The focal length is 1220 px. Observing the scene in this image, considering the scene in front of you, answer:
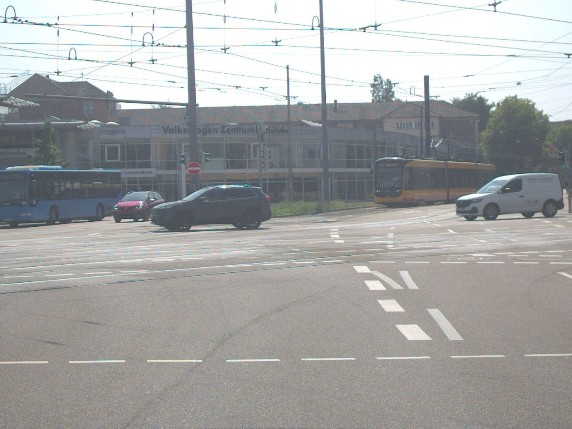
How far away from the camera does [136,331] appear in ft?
44.2

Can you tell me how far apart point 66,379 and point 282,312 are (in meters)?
5.79

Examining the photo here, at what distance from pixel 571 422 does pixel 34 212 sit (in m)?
54.5

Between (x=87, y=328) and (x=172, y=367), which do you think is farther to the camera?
(x=87, y=328)

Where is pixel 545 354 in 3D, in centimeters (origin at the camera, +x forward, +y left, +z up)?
(1187, -250, -134)

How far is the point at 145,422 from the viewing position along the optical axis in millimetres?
8122

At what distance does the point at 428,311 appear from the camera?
16.0 metres

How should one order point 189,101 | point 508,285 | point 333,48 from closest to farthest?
point 508,285 < point 189,101 < point 333,48

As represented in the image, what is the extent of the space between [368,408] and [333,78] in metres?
69.0

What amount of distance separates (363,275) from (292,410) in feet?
40.1

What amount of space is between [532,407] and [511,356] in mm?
2703

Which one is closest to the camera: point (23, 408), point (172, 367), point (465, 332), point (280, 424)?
point (280, 424)

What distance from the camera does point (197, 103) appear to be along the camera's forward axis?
183ft

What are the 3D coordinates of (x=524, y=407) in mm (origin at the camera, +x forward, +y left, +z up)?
(8869, -1718, -1378)

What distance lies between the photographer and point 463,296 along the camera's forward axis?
57.8ft

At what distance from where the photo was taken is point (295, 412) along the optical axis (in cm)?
861

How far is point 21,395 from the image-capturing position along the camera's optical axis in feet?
30.1

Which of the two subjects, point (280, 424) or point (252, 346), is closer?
point (280, 424)

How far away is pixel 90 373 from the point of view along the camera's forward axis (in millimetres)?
10490

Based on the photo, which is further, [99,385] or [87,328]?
[87,328]

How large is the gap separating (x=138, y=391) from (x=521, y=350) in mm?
4331

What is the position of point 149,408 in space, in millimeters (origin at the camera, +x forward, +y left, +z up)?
(8709, 971, -1374)

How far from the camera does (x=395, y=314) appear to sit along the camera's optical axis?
15.5 metres
